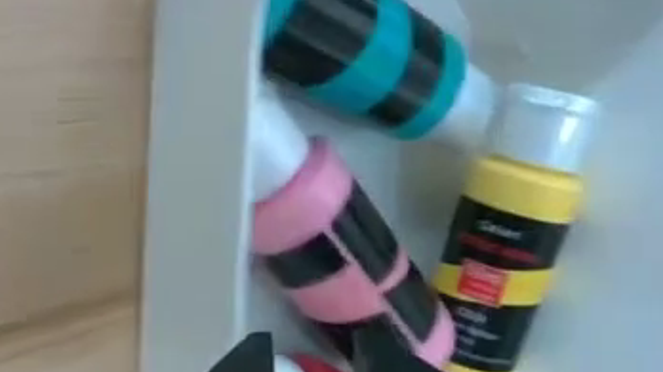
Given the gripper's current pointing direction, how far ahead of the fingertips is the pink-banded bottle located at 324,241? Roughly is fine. 5 cm
